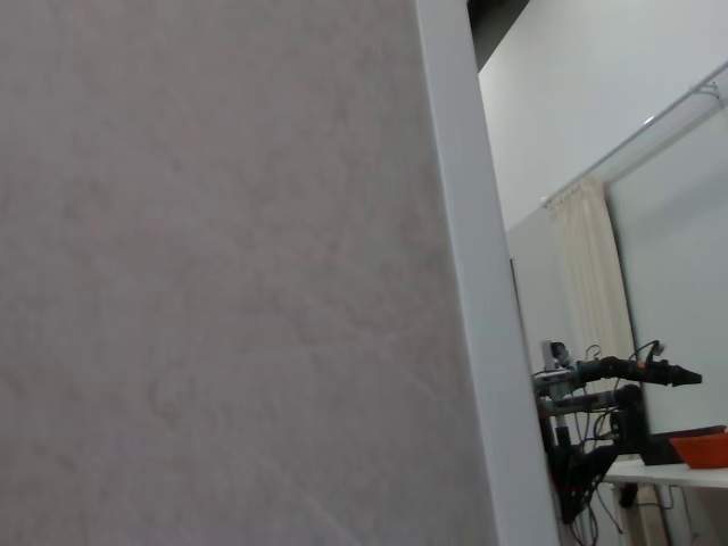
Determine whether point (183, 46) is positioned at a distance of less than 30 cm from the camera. Nope.
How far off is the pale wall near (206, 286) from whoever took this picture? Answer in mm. 635 mm.
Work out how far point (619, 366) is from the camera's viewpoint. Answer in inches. 66.0 in.
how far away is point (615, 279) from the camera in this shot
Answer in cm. 255.9 cm.
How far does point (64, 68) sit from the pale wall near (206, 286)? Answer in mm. 244 mm.
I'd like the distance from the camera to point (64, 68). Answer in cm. 65.0 cm.
